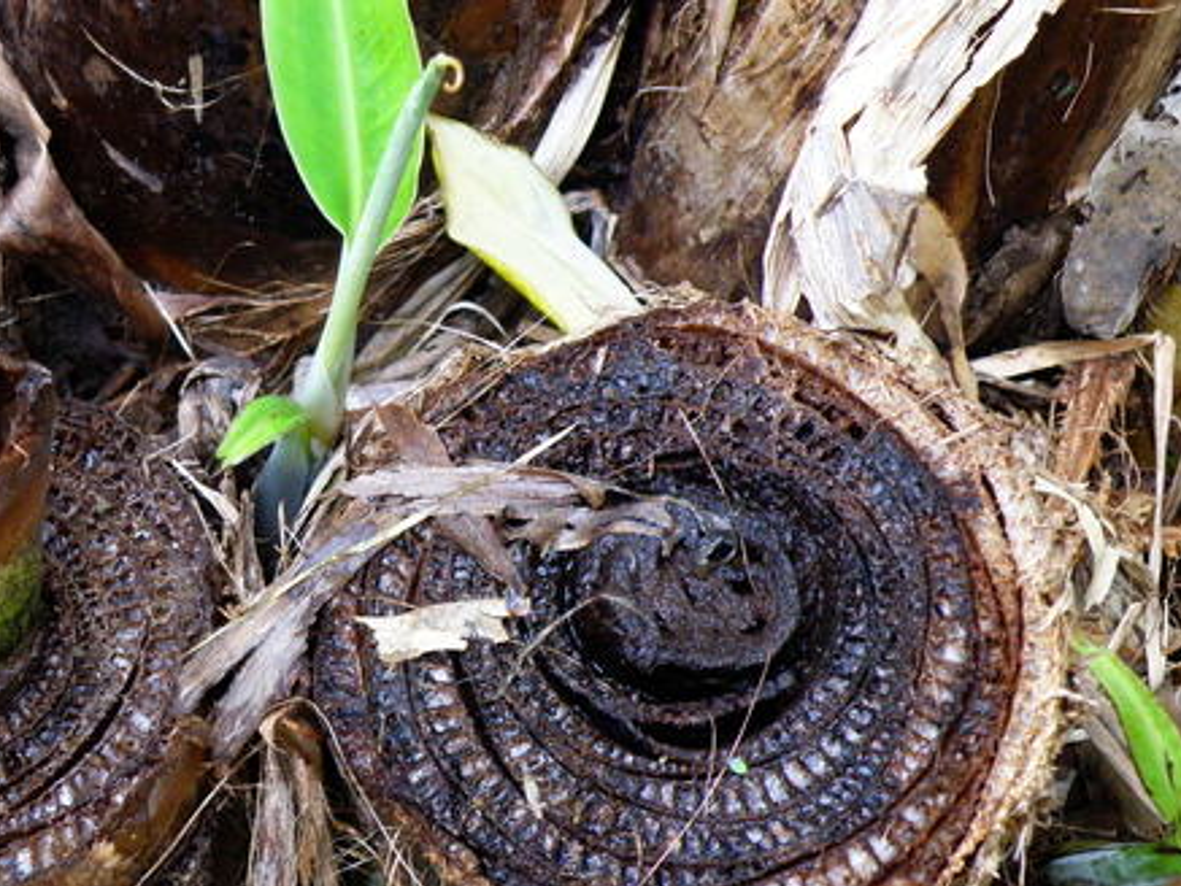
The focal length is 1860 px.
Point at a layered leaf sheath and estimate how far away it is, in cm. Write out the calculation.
Location: (701, 652)
Opposite edges: (398, 836), (1009, 474)
Size in the image = √((1009 - 398)² + (836 - 474)²) = 710 px
Actual size ≈ 22.0 cm
Depth = focal length × actual size / size in the image = 1860 × 22.0 / 710 = 57.6 cm
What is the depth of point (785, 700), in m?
0.580
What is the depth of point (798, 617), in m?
0.574
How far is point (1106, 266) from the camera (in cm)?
73.3
